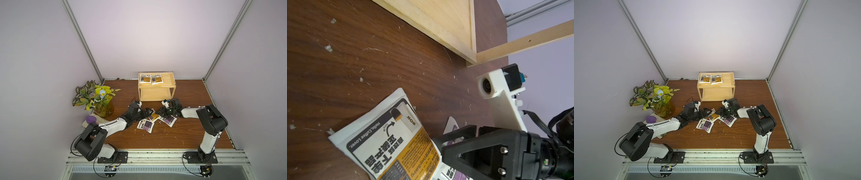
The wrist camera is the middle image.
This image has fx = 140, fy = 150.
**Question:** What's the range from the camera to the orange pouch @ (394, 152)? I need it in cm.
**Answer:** Approximately 14.9 cm.

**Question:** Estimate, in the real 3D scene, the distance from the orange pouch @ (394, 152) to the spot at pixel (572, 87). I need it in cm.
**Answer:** Approximately 67.5 cm.

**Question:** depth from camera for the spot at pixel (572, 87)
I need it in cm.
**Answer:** Approximately 53.2 cm.

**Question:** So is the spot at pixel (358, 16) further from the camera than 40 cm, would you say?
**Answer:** No.

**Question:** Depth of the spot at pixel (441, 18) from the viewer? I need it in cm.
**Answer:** Approximately 22.7 cm.

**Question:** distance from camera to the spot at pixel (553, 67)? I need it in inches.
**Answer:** Approximately 22.6 in.

